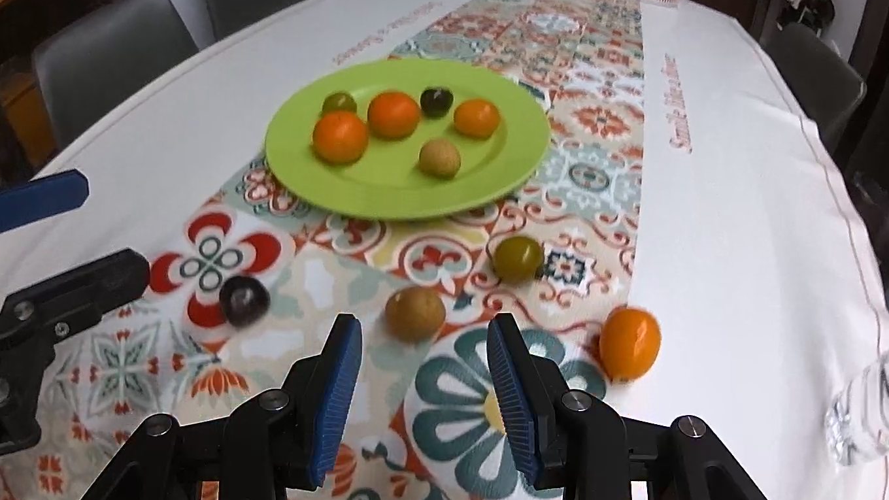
[request] If the image is turned a quarter turn clockwise, does the green fruit located at (518, 259) end up lower or higher than the orange located at (340, 132)?
[reply] Lower
[request] Answer true or false: the green fruit located at (518, 259) is to the left of the orange located at (340, 132).
[reply] False
